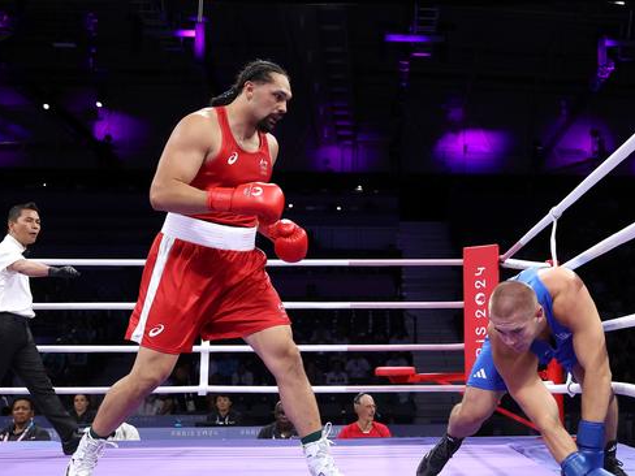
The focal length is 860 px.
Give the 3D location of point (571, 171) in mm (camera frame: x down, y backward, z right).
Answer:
(-1220, -15653, 4631)

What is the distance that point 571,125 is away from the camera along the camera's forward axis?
15.6 m

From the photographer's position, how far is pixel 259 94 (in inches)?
96.9

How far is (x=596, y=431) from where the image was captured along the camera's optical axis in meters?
2.00

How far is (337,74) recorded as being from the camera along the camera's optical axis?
12551 mm

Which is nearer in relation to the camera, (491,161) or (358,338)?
(358,338)

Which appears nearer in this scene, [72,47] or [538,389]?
[538,389]

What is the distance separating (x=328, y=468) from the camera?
7.87 feet

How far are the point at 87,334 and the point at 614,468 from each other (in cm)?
927

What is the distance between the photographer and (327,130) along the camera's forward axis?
15.7 metres

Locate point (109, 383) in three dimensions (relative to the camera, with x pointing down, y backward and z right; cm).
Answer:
(190, -1139, -272)

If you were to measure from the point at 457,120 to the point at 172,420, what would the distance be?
10.0 meters

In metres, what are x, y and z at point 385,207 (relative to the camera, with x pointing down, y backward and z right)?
(-0.57, -16.00, 1.27)

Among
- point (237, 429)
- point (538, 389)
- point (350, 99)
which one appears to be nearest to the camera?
point (538, 389)

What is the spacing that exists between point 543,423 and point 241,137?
1.13 metres

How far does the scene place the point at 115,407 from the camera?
7.90 feet

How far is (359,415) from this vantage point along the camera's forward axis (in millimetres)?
5114

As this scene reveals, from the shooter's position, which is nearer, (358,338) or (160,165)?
(160,165)

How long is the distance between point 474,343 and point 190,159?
1919 mm

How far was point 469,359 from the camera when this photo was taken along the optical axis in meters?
3.82

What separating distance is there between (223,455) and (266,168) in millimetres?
1379

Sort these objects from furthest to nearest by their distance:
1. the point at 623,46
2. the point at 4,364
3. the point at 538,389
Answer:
1. the point at 623,46
2. the point at 4,364
3. the point at 538,389

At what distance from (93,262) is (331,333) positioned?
283 inches
